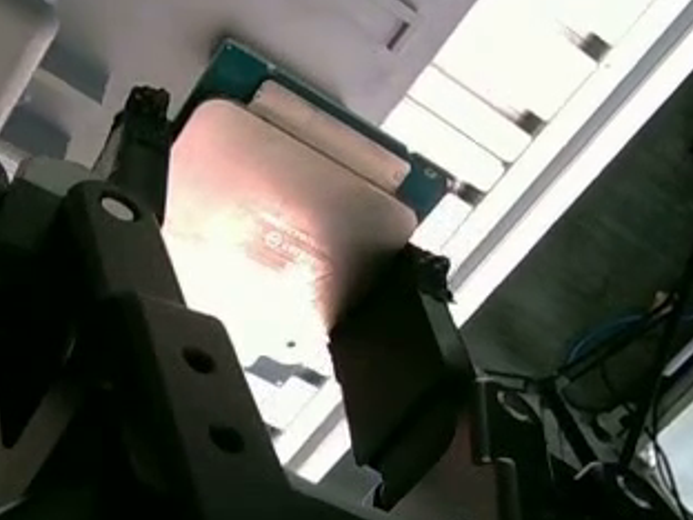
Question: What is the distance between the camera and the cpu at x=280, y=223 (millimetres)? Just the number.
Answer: 148

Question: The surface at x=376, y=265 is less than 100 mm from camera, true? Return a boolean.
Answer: False

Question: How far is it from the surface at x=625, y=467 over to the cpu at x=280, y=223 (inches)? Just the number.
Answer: 2.5

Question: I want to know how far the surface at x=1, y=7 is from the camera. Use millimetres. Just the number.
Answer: 204

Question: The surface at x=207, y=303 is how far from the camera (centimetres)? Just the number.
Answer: 15.1

